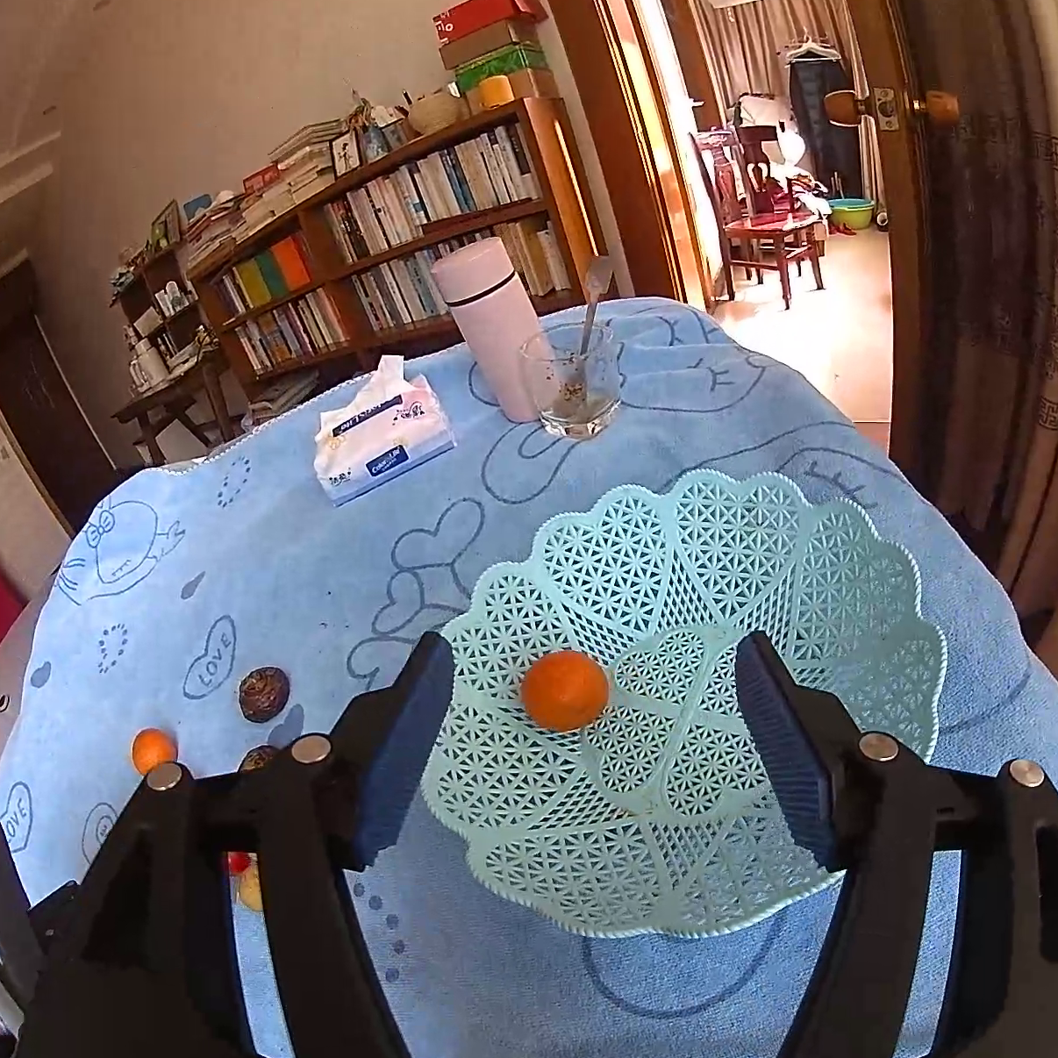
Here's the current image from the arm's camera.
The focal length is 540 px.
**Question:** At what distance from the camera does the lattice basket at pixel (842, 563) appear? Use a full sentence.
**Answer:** From where the picture was taken, the lattice basket at pixel (842, 563) is about 222 millimetres away.

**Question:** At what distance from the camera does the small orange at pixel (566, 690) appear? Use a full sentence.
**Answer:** From where the picture was taken, the small orange at pixel (566, 690) is about 226 millimetres away.

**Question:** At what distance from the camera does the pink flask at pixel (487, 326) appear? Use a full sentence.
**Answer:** From where the picture was taken, the pink flask at pixel (487, 326) is about 415 millimetres away.

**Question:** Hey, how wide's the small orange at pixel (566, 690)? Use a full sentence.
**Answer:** For the small orange at pixel (566, 690), the width is 40 millimetres.

